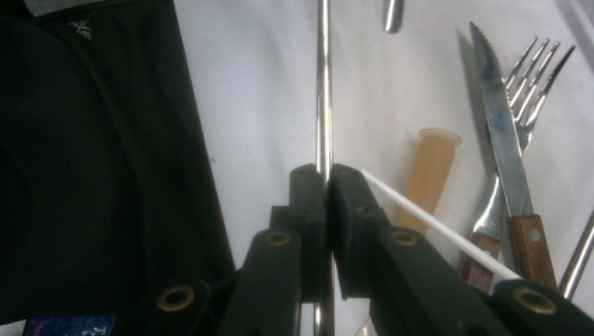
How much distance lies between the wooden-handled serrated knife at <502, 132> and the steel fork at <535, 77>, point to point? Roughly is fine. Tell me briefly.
Straight line: 4 cm.
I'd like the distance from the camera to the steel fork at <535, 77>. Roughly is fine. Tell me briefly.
It's about 17 cm away.
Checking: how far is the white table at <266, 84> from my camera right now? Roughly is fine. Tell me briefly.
Approximately 18 cm.
